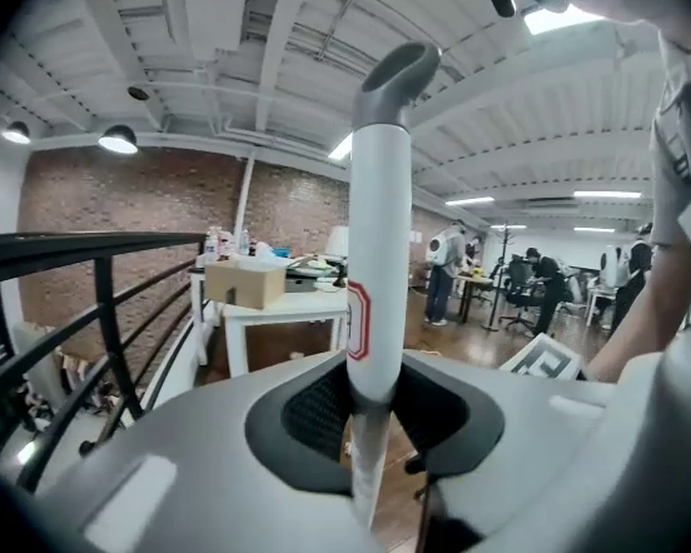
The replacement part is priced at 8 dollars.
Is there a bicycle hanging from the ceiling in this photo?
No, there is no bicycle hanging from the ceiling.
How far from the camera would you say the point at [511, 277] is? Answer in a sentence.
I'd estimate 2.5 m.
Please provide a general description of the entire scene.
The photo shows a wide-angle view of an indoor workspace with brick walls and a white ceiling, where several people are standing or working near tables. In the foreground, black gripper fingers surround a white, pole-like object with a grey angled end and a red-outlined mark. A cardboard box rests on a white table, and a black railing runs along the left side.
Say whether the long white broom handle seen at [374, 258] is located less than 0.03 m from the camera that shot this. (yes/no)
no
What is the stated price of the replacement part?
8 dollars
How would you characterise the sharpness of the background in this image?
Somewhat soft and grainy
